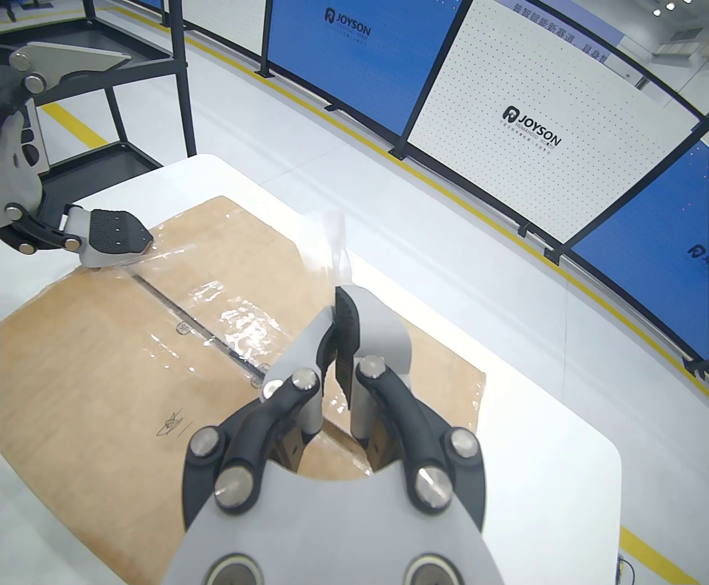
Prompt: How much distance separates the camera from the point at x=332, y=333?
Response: about 10.9 centimeters

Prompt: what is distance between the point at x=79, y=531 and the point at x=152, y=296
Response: about 13.9 centimeters

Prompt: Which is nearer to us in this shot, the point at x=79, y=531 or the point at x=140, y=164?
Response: the point at x=79, y=531

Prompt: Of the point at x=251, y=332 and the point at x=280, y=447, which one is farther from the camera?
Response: the point at x=251, y=332

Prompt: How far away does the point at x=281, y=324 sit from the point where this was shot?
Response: about 20.9 centimeters

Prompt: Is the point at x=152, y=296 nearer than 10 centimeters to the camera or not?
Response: no

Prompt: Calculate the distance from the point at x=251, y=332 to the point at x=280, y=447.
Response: about 13.7 centimeters

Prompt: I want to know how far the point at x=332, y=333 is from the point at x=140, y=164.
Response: about 105.0 centimeters

